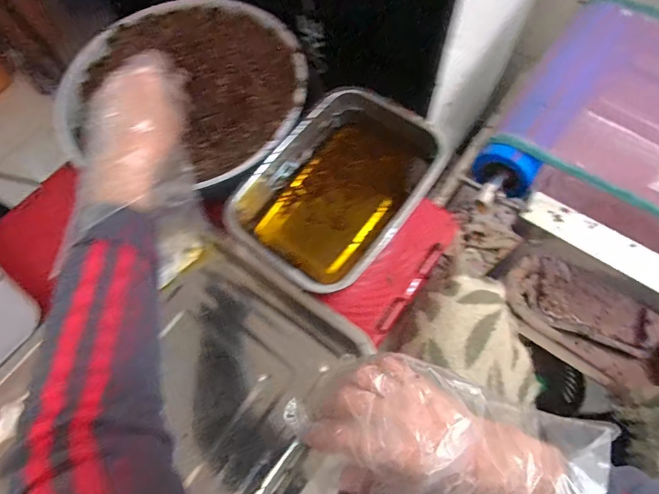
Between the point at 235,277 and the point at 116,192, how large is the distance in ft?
0.506

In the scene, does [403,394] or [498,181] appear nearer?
[403,394]

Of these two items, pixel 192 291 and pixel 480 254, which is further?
pixel 480 254

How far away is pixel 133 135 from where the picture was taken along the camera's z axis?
1.032 ft

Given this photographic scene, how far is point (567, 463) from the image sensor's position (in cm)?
25.8

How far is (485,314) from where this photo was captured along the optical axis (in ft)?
1.299

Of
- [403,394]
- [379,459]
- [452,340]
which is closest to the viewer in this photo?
[379,459]

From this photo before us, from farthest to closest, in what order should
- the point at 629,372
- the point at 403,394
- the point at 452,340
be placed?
1. the point at 629,372
2. the point at 452,340
3. the point at 403,394

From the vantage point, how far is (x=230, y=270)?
1.353 feet

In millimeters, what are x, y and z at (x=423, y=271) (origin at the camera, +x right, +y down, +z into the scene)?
(100, 26, 414)

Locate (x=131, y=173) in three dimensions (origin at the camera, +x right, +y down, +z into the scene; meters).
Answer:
(-0.154, -0.057, 0.301)

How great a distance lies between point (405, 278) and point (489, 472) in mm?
195

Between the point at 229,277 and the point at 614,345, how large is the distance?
0.571m

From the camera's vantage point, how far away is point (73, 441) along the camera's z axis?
211 mm

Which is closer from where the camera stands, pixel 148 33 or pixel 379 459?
pixel 379 459

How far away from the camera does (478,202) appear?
0.444 m

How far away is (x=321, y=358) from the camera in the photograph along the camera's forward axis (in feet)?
1.237

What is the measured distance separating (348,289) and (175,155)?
8.10 inches

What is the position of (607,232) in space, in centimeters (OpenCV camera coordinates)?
(29.8, -1.5, 41.5)

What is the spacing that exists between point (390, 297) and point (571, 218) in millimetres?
219

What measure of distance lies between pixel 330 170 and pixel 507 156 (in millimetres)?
200

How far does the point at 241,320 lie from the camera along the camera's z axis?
1.326 ft

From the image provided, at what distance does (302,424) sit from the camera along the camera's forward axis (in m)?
0.297
